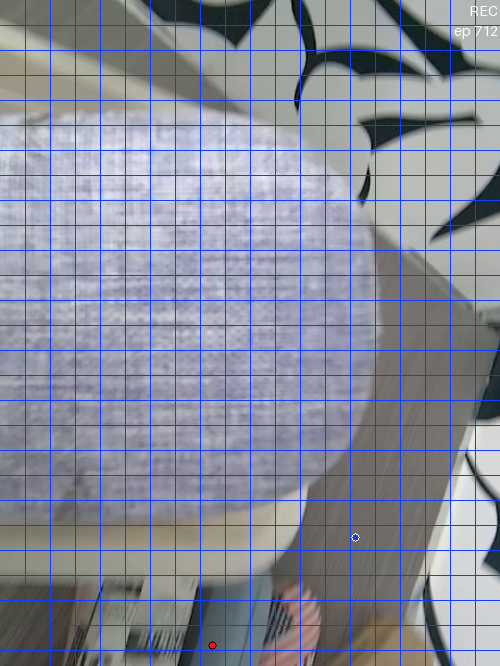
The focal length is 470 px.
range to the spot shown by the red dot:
320 mm
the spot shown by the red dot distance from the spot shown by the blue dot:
189 mm
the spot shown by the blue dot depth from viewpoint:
468 mm
